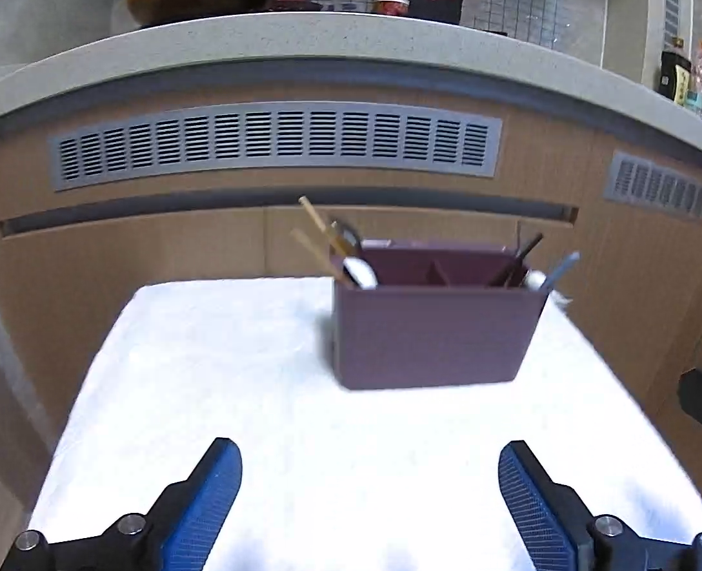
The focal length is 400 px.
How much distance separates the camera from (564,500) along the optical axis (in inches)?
2.86

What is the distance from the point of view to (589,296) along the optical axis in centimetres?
58.8

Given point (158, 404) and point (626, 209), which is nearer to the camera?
point (158, 404)

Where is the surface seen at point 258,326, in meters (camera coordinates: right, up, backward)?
(-0.100, -0.043, -0.419)

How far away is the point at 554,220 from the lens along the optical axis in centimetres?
53.0

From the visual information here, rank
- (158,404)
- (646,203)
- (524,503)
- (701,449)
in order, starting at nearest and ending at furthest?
(524,503)
(158,404)
(646,203)
(701,449)

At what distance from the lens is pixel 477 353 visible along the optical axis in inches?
12.95

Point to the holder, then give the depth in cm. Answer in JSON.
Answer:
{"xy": [435, 327], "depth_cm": 31.2}

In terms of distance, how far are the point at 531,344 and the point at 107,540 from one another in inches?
17.23

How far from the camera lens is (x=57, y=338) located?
1.750 ft

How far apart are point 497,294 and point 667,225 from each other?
20.17 inches

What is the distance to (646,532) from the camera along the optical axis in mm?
197

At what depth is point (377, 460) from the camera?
0.900 ft

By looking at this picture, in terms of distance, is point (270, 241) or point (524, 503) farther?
point (270, 241)

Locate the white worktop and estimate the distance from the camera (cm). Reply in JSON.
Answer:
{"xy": [251, 415], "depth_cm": 30.9}

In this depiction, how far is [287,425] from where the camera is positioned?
0.300 meters

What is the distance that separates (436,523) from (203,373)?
9.60 inches

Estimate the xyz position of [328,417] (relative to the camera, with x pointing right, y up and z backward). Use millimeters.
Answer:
(-19, -107, -311)

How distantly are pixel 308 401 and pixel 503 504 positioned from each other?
0.181 m
